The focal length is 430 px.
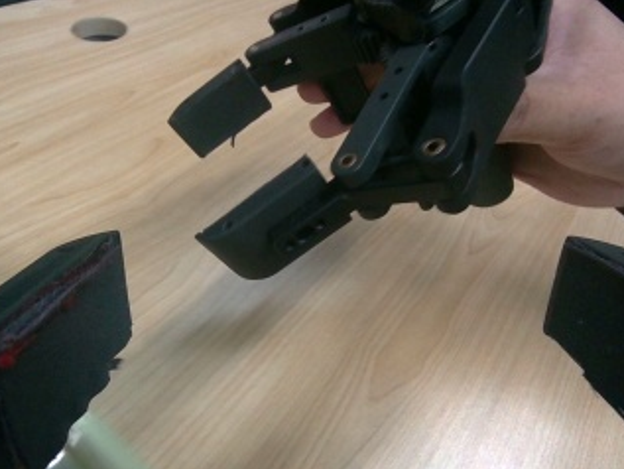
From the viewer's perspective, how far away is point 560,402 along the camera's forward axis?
0.231 metres

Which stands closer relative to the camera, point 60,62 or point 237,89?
point 237,89

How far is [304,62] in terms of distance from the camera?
0.588 feet

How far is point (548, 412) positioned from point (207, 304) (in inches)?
7.45

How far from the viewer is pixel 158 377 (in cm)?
20.3

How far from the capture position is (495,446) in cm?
21.0

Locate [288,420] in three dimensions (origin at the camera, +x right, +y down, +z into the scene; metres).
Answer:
(-0.011, 0.088, 0.200)

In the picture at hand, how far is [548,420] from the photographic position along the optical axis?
223 mm

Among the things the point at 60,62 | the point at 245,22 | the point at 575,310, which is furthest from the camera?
the point at 245,22

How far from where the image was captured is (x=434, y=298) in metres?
0.262

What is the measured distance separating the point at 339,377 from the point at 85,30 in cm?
40.3

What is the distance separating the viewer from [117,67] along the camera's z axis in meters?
0.366

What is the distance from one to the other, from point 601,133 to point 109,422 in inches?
8.99

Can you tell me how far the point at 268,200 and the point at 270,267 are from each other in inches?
0.87

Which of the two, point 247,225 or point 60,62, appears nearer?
point 247,225

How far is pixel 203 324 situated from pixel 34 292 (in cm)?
17.1

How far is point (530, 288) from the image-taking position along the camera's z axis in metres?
0.280

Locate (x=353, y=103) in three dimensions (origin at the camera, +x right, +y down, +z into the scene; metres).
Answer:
(0.019, -0.060, 0.197)

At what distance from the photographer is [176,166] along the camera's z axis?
29.8 cm

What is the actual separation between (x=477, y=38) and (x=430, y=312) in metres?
0.171

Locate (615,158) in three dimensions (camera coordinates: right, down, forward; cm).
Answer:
(11.2, -2.8, 16.1)

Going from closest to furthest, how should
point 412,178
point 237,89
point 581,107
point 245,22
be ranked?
point 412,178
point 581,107
point 237,89
point 245,22

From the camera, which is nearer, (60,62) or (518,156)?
(518,156)
